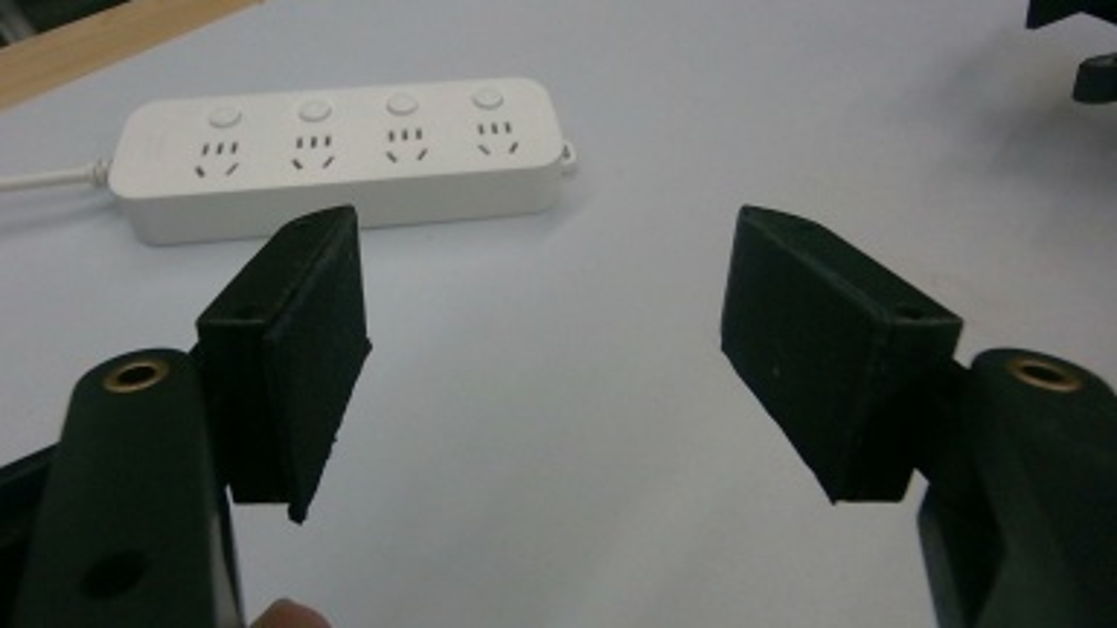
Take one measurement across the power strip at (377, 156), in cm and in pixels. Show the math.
True size ≈ 20.4 cm
Endpoints: (111, 175), (567, 144)
Size in pixels = sqrt((567 - 111)^2 + (175 - 144)^2) = 457 px
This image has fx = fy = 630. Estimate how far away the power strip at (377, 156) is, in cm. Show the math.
Distance from the camera = focal length * true size / size in pixels = 630 * 20.4 / 457 = 28.1 cm
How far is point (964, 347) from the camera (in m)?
0.270
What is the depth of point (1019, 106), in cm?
37.5
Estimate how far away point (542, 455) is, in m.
0.238
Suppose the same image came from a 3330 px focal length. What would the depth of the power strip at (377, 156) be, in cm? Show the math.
Distance from the camera = focal length * true size / size in pixels = 3330 * 20.4 / 457 = 148.6 cm
